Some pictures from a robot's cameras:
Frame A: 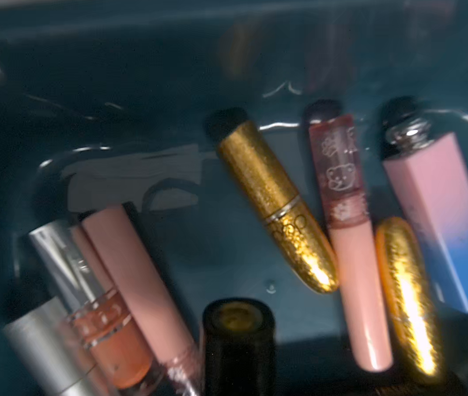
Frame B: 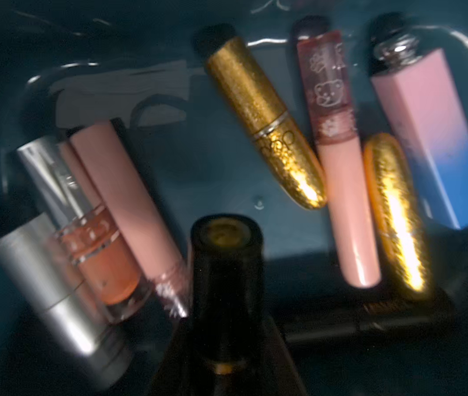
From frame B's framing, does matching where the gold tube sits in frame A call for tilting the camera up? yes
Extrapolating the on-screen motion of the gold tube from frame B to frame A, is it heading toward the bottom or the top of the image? the bottom
